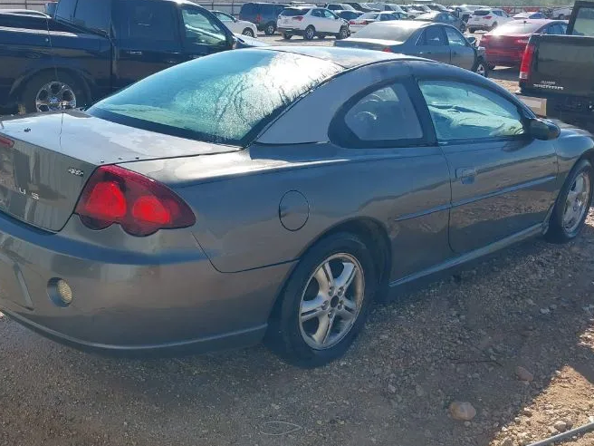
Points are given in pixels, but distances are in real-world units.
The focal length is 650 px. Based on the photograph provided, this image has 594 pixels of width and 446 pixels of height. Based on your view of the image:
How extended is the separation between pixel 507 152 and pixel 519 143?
215mm

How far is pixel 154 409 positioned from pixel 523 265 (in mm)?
3107

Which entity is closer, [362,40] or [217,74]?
[217,74]

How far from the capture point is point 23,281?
107 inches

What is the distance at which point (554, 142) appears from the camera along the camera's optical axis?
4.87 meters

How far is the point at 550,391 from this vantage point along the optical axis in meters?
3.41

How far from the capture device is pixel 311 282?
10.7 feet

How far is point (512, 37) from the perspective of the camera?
57.8 ft

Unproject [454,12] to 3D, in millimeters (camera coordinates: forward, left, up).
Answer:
(47134, -11285, 15148)

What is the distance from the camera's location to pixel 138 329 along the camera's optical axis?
2644 millimetres

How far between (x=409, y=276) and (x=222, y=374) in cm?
124

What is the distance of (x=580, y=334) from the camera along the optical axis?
401 cm

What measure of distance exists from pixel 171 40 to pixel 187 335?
23.6 ft

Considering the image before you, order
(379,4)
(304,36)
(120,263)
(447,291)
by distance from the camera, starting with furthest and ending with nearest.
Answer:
(379,4) > (304,36) > (447,291) > (120,263)

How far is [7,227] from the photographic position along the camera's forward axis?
2828mm

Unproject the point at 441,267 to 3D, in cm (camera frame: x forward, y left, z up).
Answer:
(399, -88, -27)

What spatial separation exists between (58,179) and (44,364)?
1102 millimetres

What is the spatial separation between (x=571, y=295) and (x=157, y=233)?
10.3 feet

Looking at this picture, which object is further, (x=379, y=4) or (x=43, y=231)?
(x=379, y=4)

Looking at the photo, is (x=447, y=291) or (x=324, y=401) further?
(x=447, y=291)

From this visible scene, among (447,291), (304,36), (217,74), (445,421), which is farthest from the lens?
(304,36)

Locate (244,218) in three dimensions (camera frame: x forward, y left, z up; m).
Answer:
(2.76, 0.23, 0.02)

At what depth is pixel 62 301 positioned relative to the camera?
2.65 meters
